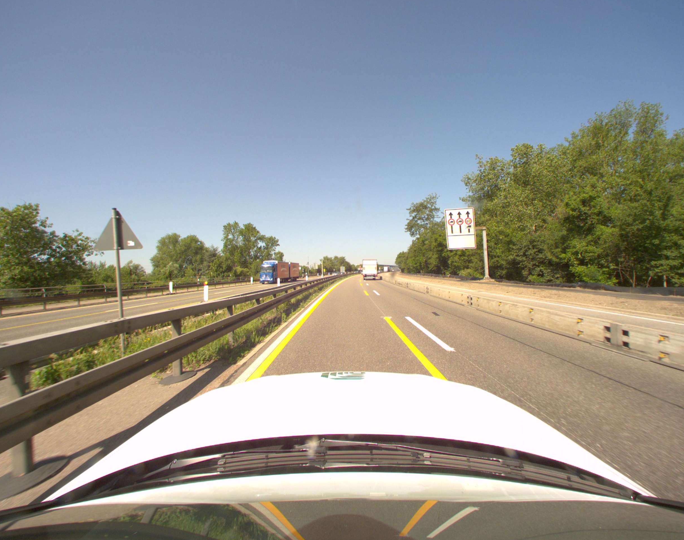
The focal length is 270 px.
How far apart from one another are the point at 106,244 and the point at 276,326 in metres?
4.17

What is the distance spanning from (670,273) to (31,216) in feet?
135

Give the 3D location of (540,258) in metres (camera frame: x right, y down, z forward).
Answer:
(16.80, -0.93, 23.22)

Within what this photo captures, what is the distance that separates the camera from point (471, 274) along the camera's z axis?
37373 millimetres

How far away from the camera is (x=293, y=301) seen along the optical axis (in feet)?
44.1

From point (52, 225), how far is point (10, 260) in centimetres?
395

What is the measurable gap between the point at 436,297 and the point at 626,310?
7.42m

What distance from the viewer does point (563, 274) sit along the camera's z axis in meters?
21.0

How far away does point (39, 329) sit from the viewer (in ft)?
34.7

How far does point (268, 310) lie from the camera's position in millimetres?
8029

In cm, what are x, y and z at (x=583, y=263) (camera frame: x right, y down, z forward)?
(1629, -40, 1849)

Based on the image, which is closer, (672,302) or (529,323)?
(529,323)

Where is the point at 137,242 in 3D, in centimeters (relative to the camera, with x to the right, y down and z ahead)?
(-385, -51, 507)

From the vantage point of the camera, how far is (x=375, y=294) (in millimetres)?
18444

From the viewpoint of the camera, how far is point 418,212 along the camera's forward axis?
2135 inches

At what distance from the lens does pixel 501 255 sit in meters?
26.8

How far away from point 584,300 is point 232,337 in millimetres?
13842

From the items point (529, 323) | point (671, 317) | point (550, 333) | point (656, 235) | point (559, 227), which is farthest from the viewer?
point (559, 227)

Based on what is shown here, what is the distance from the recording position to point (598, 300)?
11.1m

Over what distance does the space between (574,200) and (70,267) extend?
39500 millimetres

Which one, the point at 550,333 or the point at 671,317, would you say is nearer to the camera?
the point at 550,333

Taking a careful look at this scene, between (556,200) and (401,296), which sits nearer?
(401,296)

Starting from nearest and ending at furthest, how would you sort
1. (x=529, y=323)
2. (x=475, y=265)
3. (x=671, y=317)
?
(x=529, y=323) < (x=671, y=317) < (x=475, y=265)
